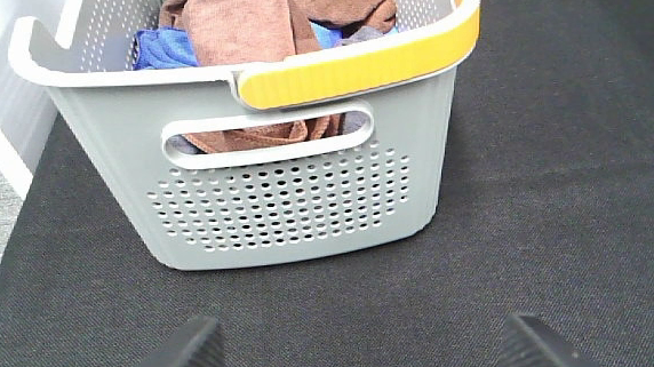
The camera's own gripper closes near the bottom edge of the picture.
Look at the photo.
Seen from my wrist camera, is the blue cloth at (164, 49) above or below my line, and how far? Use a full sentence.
Viewed through the wrist-mounted camera, the blue cloth at (164, 49) is displaced vertically from the gripper's boresight by 1.0 in up.
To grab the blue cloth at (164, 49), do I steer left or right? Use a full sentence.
In the photo, the blue cloth at (164, 49) is found to the left of the gripper.
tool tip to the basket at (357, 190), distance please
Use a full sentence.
Measured from the fingertips, the basket at (357, 190) is 10.3 in away.
